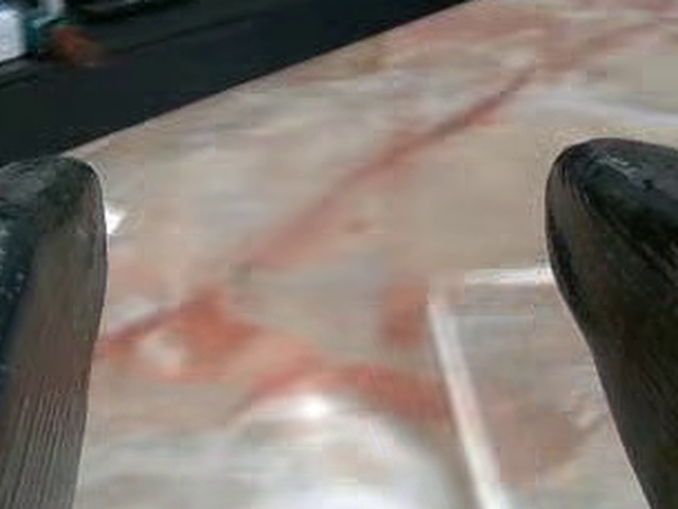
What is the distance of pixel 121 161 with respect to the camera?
0.453 meters

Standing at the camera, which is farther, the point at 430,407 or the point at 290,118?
the point at 290,118

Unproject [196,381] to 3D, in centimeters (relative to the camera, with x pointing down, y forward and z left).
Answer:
(4.1, 29.0, 4.7)

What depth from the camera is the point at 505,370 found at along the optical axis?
11.53 inches

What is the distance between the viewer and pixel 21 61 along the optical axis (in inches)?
42.69

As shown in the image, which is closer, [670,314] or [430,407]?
[670,314]

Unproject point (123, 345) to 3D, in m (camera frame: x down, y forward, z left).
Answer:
(0.032, 0.308, 0.075)

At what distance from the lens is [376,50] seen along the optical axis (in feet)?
2.025

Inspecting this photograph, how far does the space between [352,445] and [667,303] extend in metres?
0.197

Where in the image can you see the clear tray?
(521,401)

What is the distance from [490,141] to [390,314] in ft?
0.570

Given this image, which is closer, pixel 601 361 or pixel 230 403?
pixel 601 361

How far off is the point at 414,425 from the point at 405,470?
19mm

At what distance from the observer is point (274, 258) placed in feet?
1.185

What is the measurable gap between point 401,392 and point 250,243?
11.4 cm

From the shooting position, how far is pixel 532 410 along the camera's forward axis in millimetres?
275

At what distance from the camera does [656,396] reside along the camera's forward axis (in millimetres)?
79

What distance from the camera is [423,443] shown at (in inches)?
10.45
